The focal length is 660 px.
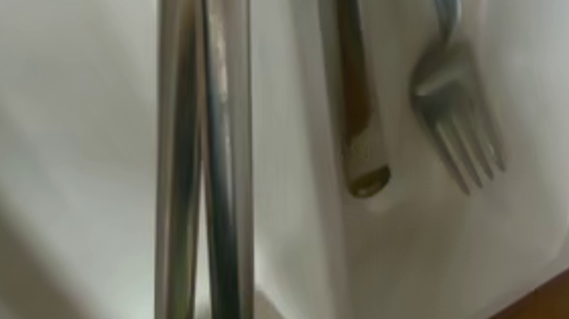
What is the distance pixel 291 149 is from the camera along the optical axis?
0.590 ft

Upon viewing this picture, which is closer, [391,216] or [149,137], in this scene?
[149,137]

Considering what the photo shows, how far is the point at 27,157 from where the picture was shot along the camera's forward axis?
16.2cm

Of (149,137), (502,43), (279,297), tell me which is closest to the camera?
(149,137)

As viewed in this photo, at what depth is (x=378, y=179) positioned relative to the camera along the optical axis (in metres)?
0.254

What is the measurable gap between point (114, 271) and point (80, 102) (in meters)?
0.070

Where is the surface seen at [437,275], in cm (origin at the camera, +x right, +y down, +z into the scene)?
(5.9, 4.5, 26.8)

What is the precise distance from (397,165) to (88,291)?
0.400 ft

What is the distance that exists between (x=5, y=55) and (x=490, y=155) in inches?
7.19

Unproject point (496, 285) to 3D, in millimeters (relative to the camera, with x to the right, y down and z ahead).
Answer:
(82, 49, 270)

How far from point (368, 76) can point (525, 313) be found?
0.340m

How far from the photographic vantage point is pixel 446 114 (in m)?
0.243

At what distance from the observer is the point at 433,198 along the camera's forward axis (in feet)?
0.880

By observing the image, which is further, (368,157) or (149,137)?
(368,157)

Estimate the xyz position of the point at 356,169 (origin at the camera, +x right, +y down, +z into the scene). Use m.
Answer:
(0.025, 0.004, 0.243)

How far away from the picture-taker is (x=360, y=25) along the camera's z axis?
19.6cm

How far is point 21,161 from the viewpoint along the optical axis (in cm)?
16.2

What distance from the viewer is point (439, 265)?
26.8 cm

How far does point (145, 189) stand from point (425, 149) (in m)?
0.112

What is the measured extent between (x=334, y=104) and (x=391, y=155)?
0.049 m

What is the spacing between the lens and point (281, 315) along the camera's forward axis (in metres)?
0.254

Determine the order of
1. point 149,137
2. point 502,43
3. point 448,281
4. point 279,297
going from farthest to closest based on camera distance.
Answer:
1. point 448,281
2. point 279,297
3. point 502,43
4. point 149,137

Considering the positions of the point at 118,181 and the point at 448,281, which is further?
the point at 448,281
